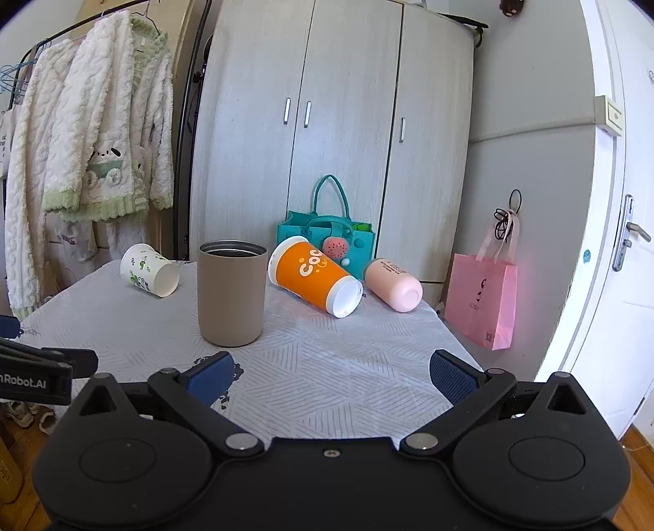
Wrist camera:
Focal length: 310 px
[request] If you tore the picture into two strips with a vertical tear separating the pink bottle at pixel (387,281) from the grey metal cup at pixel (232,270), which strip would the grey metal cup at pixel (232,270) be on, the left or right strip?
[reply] left
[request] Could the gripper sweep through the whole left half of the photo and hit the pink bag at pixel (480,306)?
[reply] no
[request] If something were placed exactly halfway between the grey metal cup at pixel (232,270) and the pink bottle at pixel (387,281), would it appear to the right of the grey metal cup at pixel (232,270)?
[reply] yes
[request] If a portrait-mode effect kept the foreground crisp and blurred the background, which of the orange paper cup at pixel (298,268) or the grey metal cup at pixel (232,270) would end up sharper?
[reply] the grey metal cup
